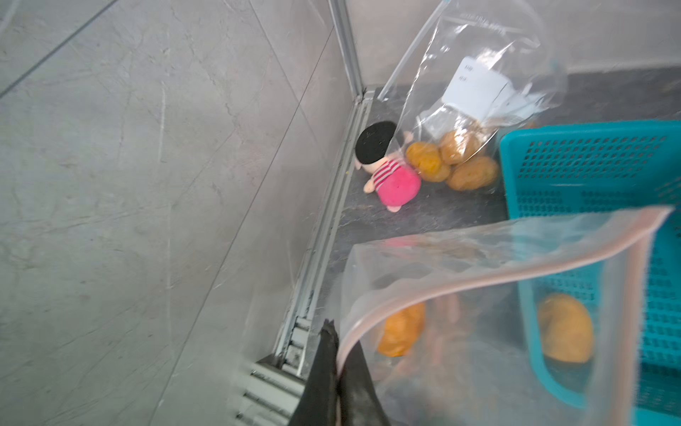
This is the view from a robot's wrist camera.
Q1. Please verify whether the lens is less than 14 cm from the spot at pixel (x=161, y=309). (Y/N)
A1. N.

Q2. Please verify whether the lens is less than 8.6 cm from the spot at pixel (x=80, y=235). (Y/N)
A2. N.

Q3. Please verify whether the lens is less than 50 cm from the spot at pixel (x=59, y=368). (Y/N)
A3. Y.

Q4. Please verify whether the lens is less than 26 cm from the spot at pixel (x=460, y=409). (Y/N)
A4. N.

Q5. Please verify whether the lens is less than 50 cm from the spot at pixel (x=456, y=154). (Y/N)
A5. Y.

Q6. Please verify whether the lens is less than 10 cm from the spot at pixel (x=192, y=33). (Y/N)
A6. N.

